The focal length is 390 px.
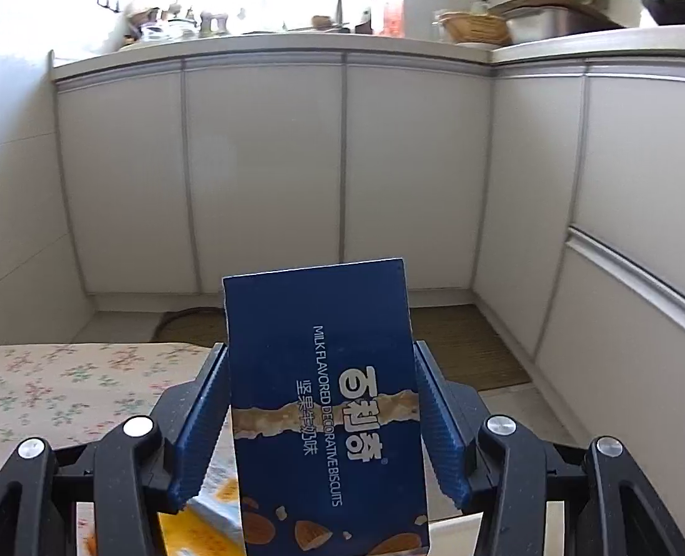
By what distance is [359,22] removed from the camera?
1.183 meters

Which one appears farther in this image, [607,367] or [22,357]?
[607,367]

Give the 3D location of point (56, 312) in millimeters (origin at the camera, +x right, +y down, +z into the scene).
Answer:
(-795, 109, 859)

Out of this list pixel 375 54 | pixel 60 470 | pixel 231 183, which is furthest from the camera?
pixel 231 183

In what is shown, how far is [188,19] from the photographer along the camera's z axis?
42.72 inches

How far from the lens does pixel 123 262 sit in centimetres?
99.4

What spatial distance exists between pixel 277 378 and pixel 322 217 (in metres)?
0.914

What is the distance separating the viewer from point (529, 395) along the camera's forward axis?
81.4 centimetres

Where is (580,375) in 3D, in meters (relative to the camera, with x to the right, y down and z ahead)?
(0.457, 0.191, 0.620)

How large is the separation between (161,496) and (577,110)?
0.789 m

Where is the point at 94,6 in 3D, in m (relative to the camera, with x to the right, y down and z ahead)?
(-0.811, -0.892, 0.832)

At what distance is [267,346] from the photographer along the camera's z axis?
4.21 inches

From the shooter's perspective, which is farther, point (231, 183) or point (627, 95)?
point (231, 183)

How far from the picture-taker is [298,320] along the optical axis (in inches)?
4.29

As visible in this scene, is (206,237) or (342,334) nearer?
(342,334)

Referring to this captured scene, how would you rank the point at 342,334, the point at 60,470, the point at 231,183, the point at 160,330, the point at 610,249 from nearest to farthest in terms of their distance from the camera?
the point at 60,470 < the point at 342,334 < the point at 610,249 < the point at 231,183 < the point at 160,330

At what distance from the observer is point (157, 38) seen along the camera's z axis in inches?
37.01

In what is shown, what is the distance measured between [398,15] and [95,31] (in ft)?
3.703

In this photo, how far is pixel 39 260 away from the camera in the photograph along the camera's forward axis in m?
0.780

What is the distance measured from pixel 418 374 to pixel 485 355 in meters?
0.946

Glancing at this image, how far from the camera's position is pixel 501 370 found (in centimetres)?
90.2

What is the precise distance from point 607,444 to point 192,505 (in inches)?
12.98

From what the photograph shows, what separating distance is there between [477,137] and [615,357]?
26.17 inches
